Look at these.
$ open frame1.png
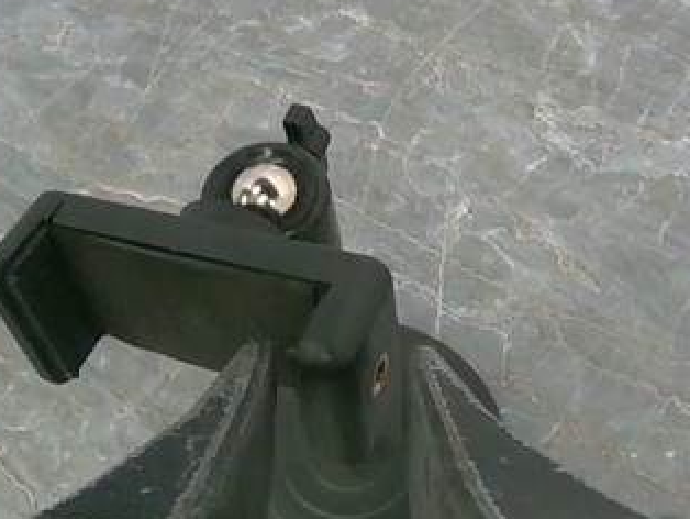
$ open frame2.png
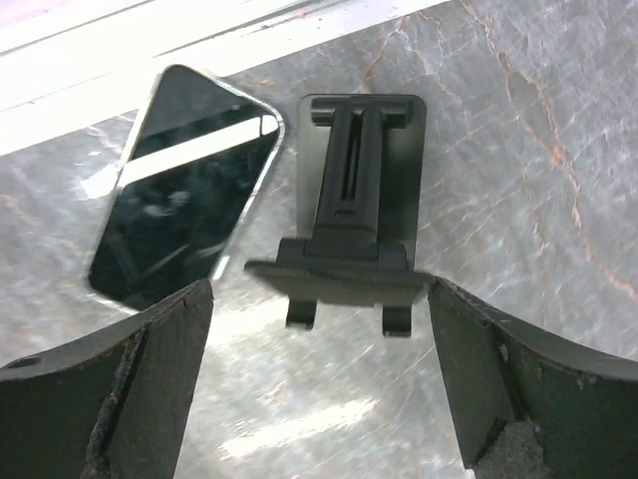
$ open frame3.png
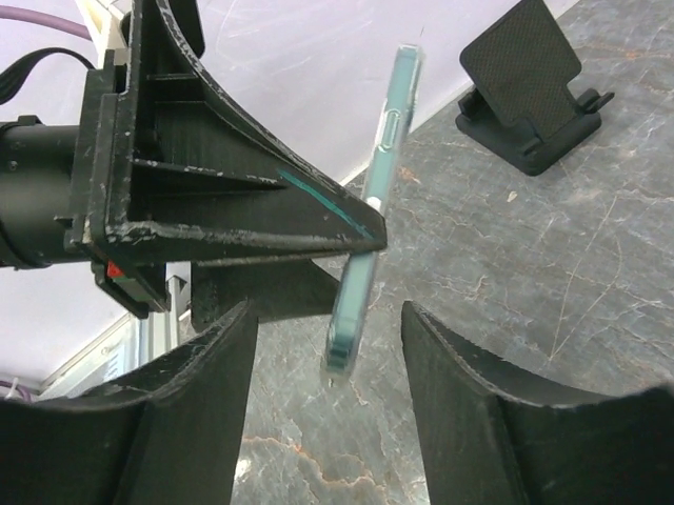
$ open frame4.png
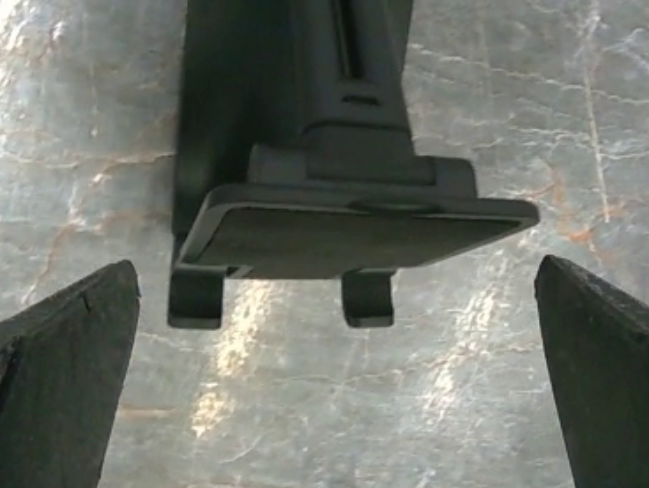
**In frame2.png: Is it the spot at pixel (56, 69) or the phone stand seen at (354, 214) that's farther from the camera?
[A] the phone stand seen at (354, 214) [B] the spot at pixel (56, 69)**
B

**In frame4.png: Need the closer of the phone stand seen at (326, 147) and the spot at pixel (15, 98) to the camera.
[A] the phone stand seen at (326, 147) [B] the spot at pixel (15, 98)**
A

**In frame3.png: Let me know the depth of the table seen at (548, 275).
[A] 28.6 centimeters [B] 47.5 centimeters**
A

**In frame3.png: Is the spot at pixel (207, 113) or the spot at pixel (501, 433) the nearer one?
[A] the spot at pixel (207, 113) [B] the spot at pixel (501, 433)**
B

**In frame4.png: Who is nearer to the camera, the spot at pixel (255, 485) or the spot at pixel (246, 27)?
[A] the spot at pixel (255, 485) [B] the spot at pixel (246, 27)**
B

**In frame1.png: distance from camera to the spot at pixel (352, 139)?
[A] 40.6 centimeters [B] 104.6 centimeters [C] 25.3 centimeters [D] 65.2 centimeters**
A

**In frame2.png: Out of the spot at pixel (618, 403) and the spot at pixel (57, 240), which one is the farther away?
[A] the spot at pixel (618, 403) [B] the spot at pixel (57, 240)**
B

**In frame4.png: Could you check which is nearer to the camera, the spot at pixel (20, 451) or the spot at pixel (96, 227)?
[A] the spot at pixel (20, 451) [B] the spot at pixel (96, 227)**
A

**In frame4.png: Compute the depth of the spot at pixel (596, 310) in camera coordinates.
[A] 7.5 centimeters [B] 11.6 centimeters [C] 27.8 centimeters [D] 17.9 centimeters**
B

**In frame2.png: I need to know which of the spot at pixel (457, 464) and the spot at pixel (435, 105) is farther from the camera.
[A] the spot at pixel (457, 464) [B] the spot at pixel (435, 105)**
A

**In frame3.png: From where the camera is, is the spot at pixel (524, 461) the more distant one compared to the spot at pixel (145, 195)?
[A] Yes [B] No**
B

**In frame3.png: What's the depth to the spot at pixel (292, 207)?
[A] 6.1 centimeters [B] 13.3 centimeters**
B

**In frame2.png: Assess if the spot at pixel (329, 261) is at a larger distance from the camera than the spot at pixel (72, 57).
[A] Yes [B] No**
B

